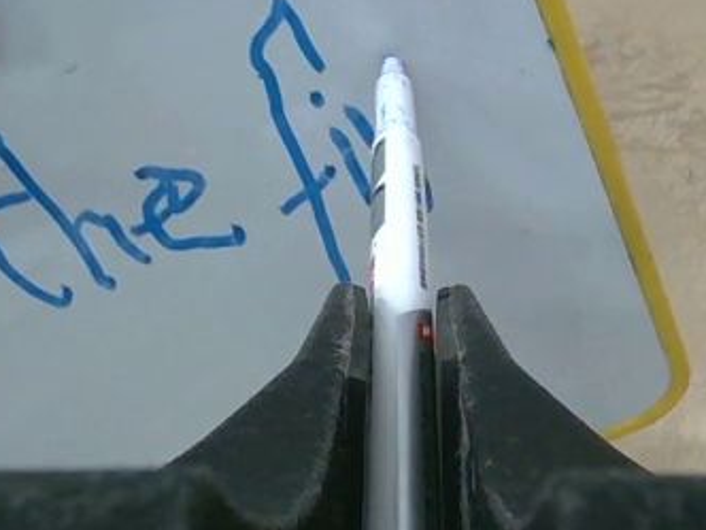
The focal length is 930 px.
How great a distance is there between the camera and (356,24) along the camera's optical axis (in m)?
0.20

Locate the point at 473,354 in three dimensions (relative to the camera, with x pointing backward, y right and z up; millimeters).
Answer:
(-115, 15, -11)

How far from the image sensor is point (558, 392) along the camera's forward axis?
0.26 metres

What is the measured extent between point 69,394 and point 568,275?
0.13 metres

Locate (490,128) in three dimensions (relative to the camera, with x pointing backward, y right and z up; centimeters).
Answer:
(-21.3, 3.2, 3.2)

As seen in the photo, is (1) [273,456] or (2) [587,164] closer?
(1) [273,456]

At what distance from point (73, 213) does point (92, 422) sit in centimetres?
6.5

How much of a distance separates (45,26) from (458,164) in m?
0.10

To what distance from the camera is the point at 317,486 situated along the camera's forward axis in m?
0.07

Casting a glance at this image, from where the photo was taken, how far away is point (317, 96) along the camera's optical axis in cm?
20.5

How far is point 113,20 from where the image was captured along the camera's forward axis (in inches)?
7.54

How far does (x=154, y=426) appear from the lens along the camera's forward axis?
25.6 centimetres

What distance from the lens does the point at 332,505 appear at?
0.07 m

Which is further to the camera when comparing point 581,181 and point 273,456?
point 581,181

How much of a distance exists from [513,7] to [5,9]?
0.10m

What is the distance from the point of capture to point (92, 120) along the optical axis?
20.4 cm

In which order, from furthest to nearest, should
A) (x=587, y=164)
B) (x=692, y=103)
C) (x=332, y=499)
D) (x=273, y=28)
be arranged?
1. (x=692, y=103)
2. (x=587, y=164)
3. (x=273, y=28)
4. (x=332, y=499)

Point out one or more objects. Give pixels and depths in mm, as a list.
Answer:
- white-barrelled marker (396, 199): 162 mm
